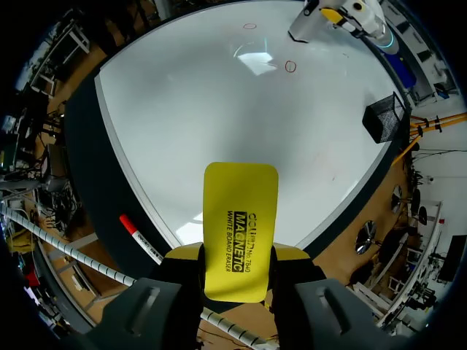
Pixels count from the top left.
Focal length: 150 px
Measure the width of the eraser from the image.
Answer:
approximately 1.8 inches
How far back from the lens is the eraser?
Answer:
approximately 3.7 inches
